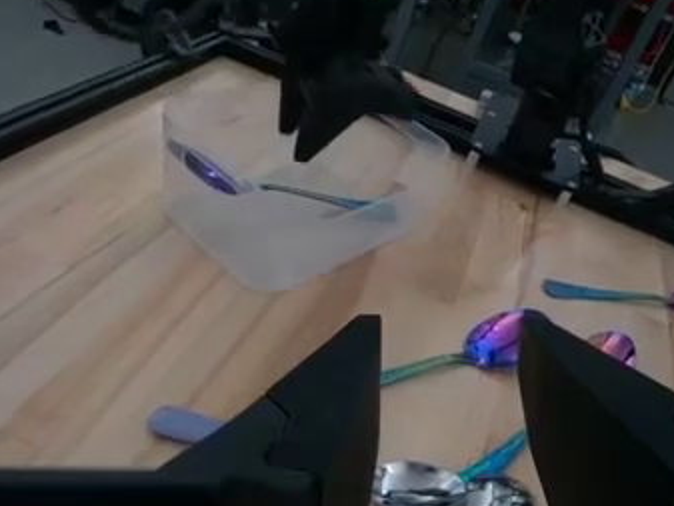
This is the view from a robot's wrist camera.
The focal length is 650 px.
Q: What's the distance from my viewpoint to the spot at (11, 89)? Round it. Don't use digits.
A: Two hundred fourteen centimetres
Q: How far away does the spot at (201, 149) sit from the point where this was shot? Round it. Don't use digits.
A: Fifty-seven centimetres
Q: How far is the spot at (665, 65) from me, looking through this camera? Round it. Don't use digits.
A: Three hundred thirty-two centimetres
